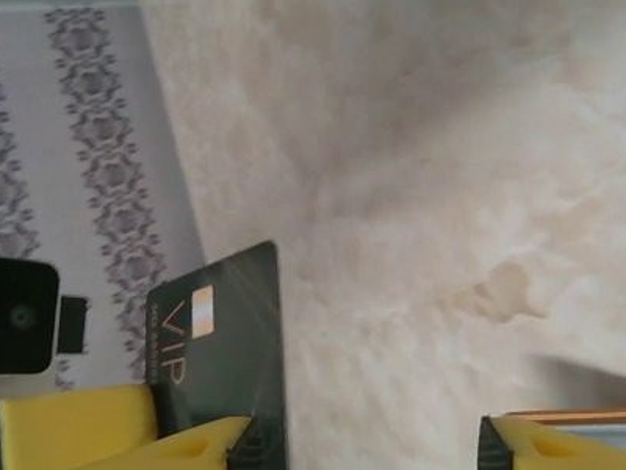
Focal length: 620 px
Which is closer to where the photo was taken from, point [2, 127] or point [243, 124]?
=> point [243, 124]
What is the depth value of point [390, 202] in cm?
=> 34.1
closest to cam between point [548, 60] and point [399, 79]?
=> point [548, 60]
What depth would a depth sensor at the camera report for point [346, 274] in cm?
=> 41.1
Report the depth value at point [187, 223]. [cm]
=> 80.9
